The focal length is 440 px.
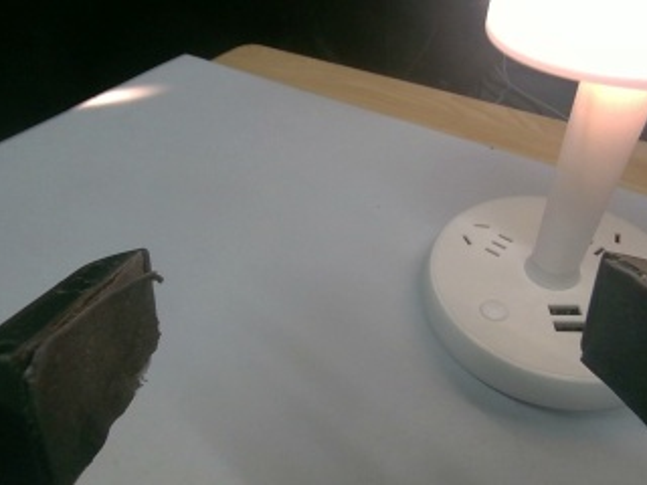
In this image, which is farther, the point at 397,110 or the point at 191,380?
the point at 397,110

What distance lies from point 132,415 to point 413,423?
0.444ft

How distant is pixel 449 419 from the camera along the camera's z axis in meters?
0.20

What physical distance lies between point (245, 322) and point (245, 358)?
2.3 centimetres

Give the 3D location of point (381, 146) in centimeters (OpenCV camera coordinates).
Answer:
(4.7, -7.8, 35.6)

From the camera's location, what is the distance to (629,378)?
0.252 feet

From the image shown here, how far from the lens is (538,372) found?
18.0cm

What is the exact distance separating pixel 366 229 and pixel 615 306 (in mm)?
213

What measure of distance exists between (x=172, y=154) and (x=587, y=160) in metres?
0.32

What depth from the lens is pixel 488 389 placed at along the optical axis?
205 millimetres

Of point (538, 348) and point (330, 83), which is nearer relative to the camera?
point (538, 348)

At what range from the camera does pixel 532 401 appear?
0.19 metres

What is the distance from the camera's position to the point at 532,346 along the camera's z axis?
187 millimetres

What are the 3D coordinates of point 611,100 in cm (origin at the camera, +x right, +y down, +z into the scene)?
(9.4, -4.6, 14.2)

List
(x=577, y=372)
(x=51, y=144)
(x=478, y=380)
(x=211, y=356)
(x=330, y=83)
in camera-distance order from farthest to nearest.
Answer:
(x=330, y=83)
(x=51, y=144)
(x=211, y=356)
(x=478, y=380)
(x=577, y=372)

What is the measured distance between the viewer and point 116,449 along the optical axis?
0.667 ft

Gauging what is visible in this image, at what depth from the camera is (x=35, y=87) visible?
546mm

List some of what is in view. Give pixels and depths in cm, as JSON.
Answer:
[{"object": "round glowing shade", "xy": [633, 41], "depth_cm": 10.9}]
